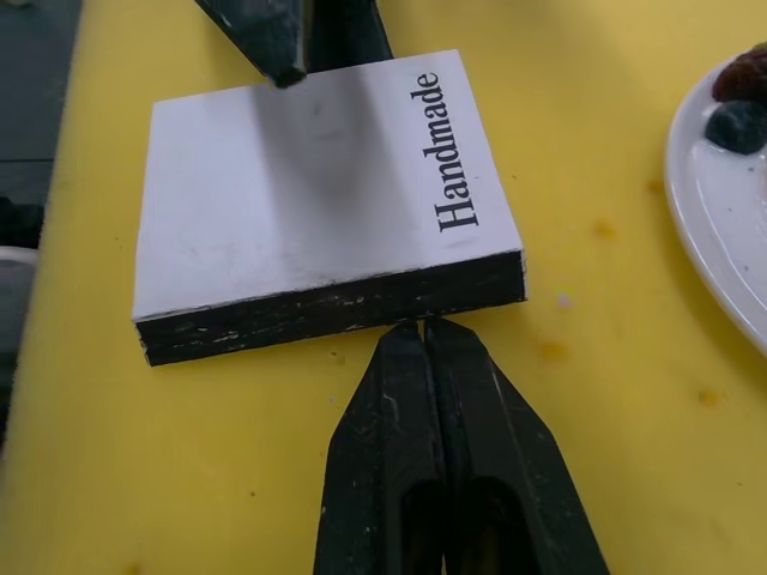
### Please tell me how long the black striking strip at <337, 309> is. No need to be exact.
About 8 cm.

